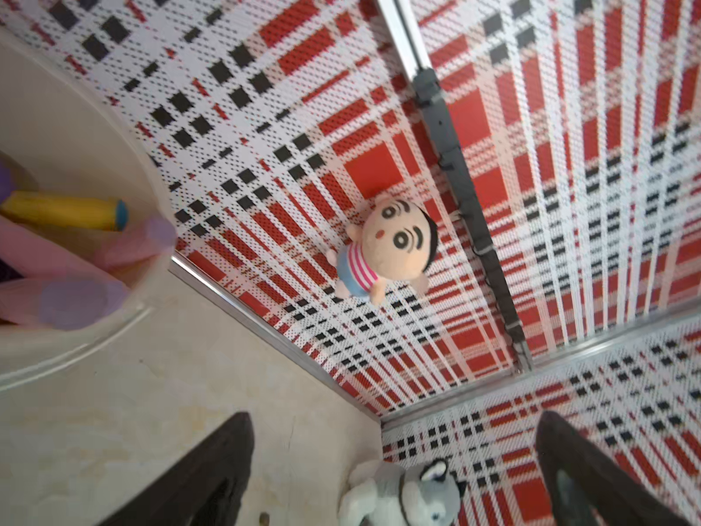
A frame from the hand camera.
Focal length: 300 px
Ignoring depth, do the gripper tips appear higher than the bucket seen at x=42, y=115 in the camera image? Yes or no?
No.

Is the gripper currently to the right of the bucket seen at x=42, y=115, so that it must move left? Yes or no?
Yes.

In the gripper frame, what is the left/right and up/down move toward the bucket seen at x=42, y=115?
27.8 cm left and 7.8 cm up.

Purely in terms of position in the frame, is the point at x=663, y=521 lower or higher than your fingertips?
Lower.

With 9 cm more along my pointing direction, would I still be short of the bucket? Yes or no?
Yes.

